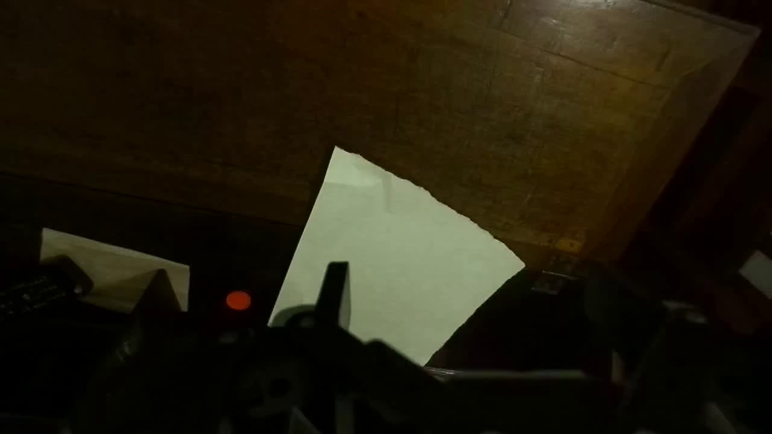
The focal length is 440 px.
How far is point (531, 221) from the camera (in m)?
0.571
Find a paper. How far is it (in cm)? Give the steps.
Location: (430, 264)
Edges: (303, 232), (483, 301)
Apparent size = √((483 - 303)² + (301 - 232)²) = 193 px
Actual size ≈ 28.0 cm
Distance = focal length · actual size / apparent size = 440 · 28.0 / 193 = 63.8 cm
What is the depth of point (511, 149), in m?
0.512
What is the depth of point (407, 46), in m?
0.443
